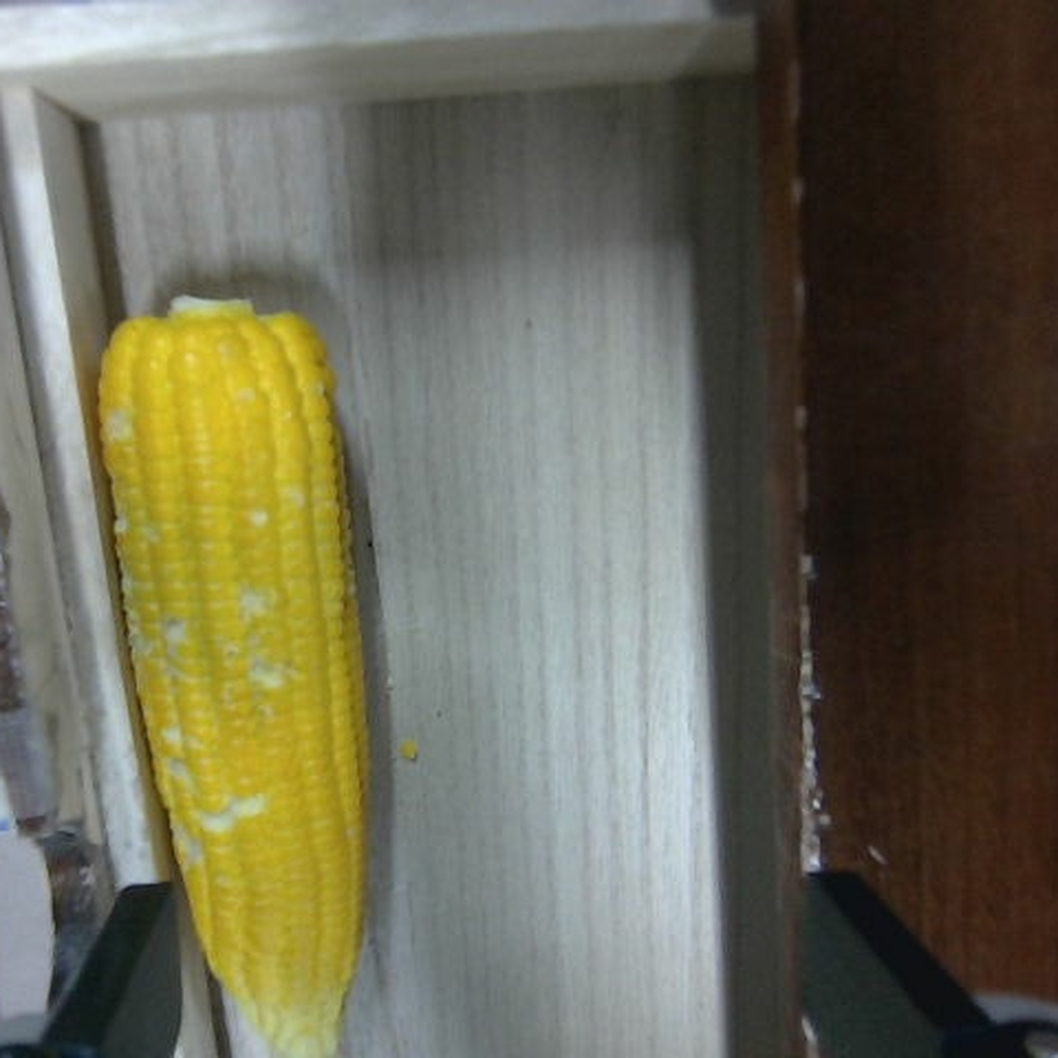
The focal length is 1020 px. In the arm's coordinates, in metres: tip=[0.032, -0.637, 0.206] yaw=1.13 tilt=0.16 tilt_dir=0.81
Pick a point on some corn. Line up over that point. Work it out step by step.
Corn: pixel (223, 457)
Spot straight below the gripper: (388, 682)
Error right in the picture ≈ -0.039 m
Error up in the picture ≈ 0.066 m
Picture right, in the arm's axes = (cos(yaw), sin(yaw)) = (cos(1.13), sin(1.13)) = (0.427, 0.904)
Picture up, in the arm's axes = (-sin(yaw), cos(yaw)) = (-0.904, 0.427)
Move = error right × picture right + error up × picture up = -0.039 × (0.427, 0.904) + 0.066 × (-0.904, 0.427) = (-0.076, -0.007) m
Goal = tip + move = (0.032, -0.637) + (-0.076, -0.007) = (-0.044, -0.644) m
Length of the move = √((-0.076)² + (-0.007)²) = 0.076 m
Lined up before moving (within 0.02 m)? 0.076 ≥ 0.02, so no
